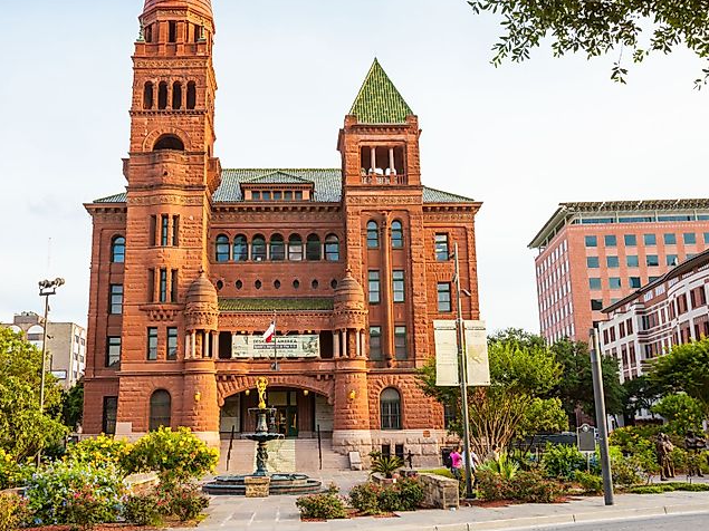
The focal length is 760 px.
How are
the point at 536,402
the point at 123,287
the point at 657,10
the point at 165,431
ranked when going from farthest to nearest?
the point at 123,287 > the point at 536,402 > the point at 165,431 > the point at 657,10

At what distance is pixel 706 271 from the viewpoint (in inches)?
2555

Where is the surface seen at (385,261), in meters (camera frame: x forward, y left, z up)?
(50.67, -2.07, 0.27)

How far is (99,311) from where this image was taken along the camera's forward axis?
51313 mm

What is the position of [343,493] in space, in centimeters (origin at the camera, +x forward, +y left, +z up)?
(2789, 42, -834)

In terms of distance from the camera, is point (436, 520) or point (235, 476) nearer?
point (436, 520)

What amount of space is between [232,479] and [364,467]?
671 inches

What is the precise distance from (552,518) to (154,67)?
42209mm

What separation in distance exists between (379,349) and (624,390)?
27.4 meters

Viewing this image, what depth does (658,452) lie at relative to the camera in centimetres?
3072

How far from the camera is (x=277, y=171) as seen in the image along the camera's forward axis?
58524 mm

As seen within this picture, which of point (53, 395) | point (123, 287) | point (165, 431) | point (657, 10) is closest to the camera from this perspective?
point (657, 10)

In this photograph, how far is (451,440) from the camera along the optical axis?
1890 inches

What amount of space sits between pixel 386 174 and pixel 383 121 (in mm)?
3927

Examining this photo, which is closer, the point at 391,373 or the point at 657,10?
the point at 657,10

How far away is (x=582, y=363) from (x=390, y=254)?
913 inches

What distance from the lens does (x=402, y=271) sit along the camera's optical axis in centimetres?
5139

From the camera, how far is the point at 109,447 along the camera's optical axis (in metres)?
26.3

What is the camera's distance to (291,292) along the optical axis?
173ft

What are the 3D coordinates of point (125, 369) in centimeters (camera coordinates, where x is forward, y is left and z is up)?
(4680, 1427, -651)

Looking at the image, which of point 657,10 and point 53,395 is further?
point 53,395

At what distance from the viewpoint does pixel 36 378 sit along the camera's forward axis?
47.5 meters

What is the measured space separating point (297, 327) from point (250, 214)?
9.73 m
